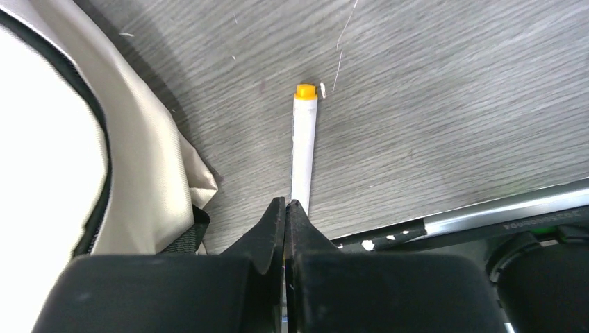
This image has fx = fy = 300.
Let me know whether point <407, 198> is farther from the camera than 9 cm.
yep
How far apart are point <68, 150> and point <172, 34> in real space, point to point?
8.8 cm
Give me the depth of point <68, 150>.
12.9 cm
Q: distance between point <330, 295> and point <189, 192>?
17.3 cm
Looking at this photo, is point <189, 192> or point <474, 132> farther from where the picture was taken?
point <189, 192>
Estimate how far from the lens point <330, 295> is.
3.1 cm
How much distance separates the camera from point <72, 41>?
14.1 cm
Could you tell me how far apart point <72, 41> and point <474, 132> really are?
20.5 cm
